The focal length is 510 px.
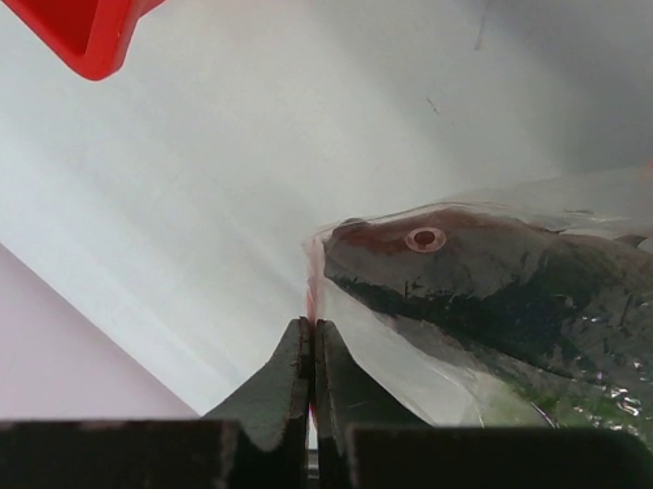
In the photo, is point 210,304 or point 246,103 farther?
point 210,304

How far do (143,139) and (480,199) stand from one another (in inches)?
10.91

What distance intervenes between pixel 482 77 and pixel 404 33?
42 mm

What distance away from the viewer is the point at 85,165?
496mm

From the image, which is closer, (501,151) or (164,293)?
(501,151)

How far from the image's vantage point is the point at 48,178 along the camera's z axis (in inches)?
22.14

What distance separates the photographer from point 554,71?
0.719 feet

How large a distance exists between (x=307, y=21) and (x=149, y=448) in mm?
266

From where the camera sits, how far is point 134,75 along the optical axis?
36.8 centimetres

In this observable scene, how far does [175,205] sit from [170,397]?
612mm

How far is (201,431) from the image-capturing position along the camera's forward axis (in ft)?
0.110

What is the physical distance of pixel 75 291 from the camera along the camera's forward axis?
79.8cm

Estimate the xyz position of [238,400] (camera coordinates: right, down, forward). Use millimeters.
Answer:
(-15, 27, 86)

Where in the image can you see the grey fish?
(521,276)

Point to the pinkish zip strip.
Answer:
(313, 293)

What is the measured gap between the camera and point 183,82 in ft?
1.135

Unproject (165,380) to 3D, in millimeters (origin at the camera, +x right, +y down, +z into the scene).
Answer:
(-284, 241, 880)

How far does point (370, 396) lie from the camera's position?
0.087 meters

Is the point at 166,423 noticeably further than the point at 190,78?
No
